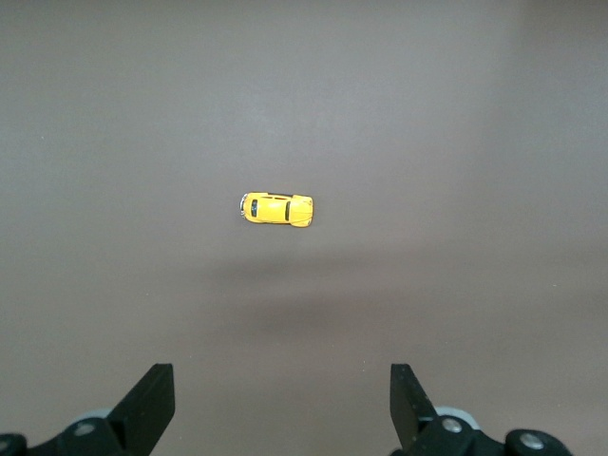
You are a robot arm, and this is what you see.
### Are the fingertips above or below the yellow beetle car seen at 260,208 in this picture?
below

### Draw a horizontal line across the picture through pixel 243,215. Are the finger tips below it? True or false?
true

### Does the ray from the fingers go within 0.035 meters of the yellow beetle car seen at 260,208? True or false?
false

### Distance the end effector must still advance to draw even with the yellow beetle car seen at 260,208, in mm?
392

